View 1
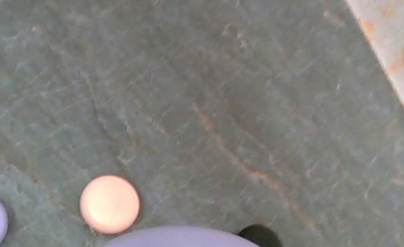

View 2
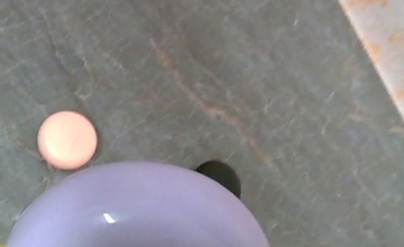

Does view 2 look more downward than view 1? Yes.
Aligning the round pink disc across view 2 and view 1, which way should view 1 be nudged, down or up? Up.
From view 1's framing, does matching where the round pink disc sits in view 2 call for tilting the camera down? Yes.
